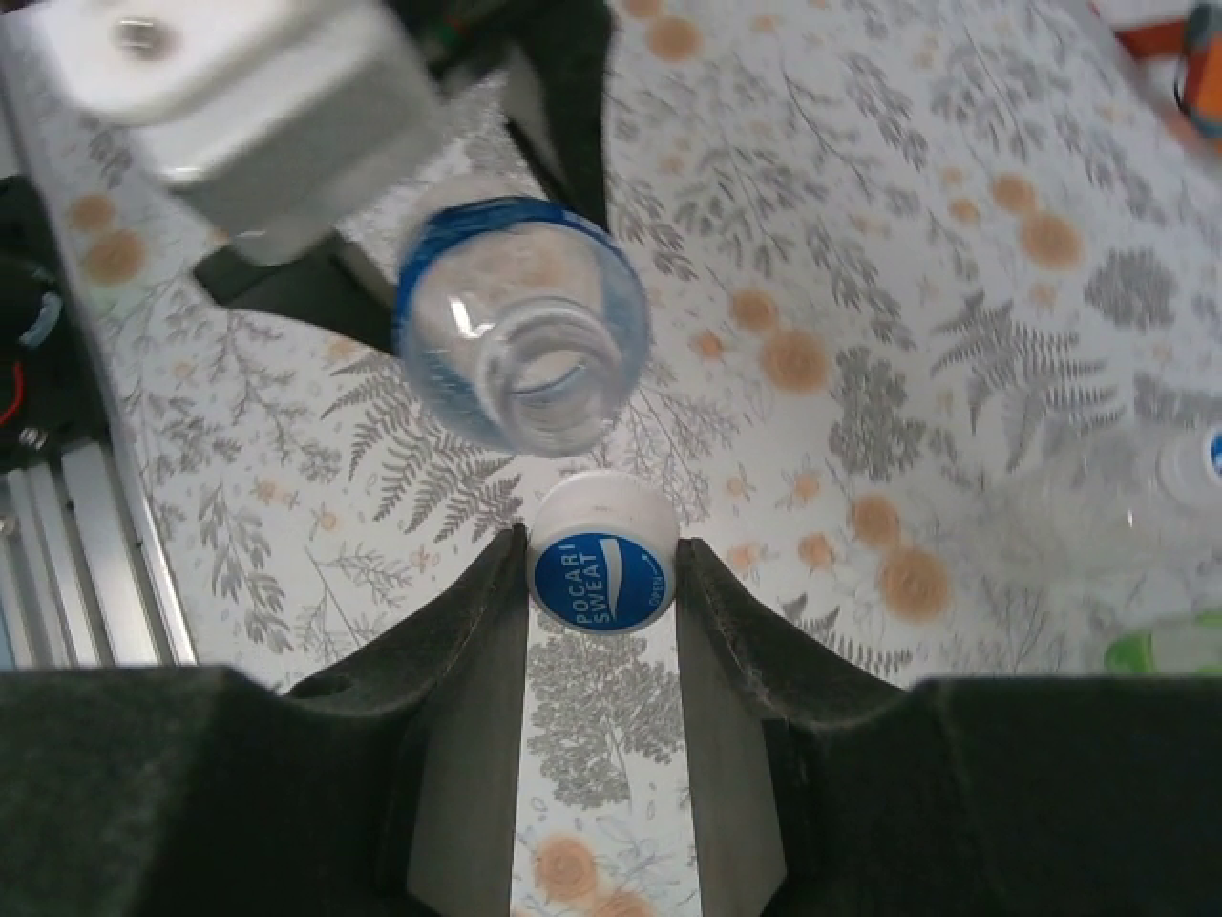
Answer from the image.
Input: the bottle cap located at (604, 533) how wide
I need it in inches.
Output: 1.0in
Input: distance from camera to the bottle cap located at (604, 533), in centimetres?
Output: 13.1cm
